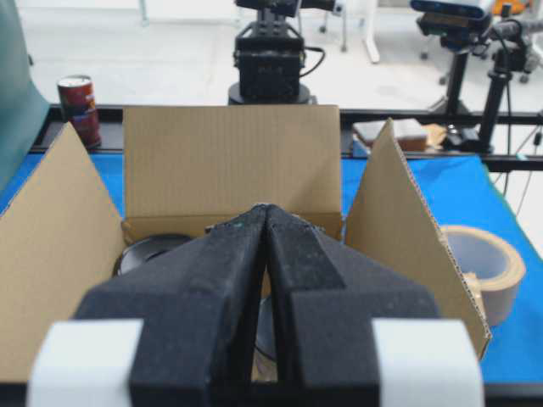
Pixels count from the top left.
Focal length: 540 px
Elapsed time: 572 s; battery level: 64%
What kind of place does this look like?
It looks like a lab or workshop, with a table in front of a pale floor and some equipment on stands.
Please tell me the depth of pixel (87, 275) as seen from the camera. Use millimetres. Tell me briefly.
Pixel (87, 275) appears at a camera distance of 398 mm.
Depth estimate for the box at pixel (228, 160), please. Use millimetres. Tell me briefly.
The z-distance from the camera to the box at pixel (228, 160) is 449 mm.
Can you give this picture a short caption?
Gripper reaching into an open cardboard box
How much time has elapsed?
The elapsed time is 572 s.
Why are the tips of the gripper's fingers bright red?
They aren't red; the gripper is black with white parts.
